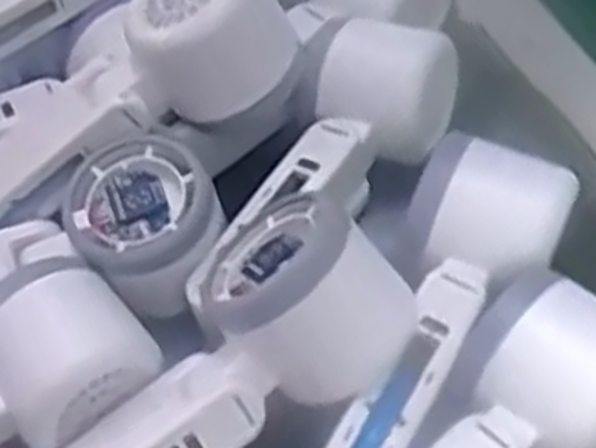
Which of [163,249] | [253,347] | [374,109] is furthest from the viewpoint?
[374,109]

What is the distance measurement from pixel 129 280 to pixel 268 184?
68 mm

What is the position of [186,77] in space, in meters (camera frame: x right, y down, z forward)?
(-0.044, -0.057, 0.420)

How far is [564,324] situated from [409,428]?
6.2 centimetres

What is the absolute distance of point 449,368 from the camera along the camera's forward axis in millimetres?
376

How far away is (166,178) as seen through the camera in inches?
16.24

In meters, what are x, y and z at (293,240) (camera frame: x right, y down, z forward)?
(-0.002, 0.005, 0.365)

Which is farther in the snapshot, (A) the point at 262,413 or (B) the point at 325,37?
(B) the point at 325,37

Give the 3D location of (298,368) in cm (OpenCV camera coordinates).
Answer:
(0.0, 5.1, 37.7)

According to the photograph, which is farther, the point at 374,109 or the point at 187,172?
the point at 374,109

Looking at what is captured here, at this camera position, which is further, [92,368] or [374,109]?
[374,109]

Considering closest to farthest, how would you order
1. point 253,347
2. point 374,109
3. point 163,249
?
point 253,347 < point 163,249 < point 374,109

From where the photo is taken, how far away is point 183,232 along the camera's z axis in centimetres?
39.8

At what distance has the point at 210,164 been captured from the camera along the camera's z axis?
45.8 cm

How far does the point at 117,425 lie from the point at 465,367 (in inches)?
4.76

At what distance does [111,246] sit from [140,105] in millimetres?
60

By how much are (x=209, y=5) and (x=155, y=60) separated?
0.094 feet

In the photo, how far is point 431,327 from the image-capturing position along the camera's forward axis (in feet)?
1.265

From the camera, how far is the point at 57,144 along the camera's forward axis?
423mm

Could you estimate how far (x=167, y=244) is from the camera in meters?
0.397

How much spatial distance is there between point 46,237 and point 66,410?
86mm

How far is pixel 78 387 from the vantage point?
36.4cm

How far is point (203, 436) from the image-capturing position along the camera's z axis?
1.149 feet
